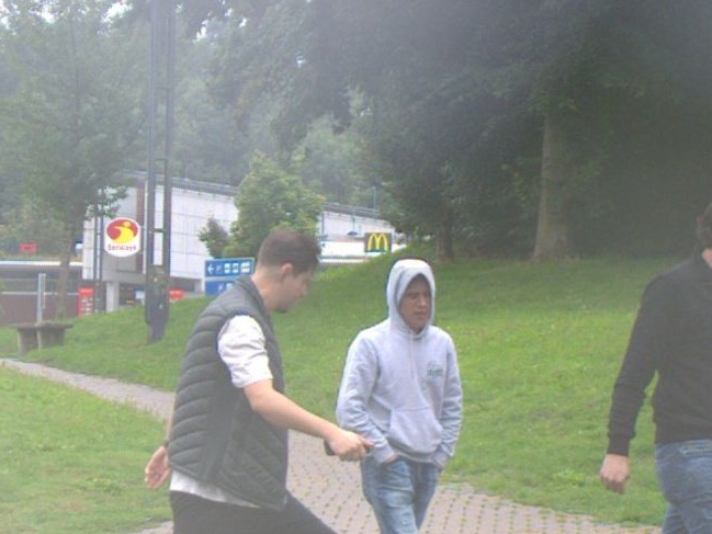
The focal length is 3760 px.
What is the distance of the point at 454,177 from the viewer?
53.9m

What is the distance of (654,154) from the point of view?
5061 centimetres

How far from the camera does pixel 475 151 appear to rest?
168 ft

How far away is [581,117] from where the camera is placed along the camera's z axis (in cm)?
4665

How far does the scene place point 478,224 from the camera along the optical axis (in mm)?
54029

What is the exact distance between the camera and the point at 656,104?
4656 centimetres

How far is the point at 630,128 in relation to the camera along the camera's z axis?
152ft

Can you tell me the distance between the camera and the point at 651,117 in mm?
49980
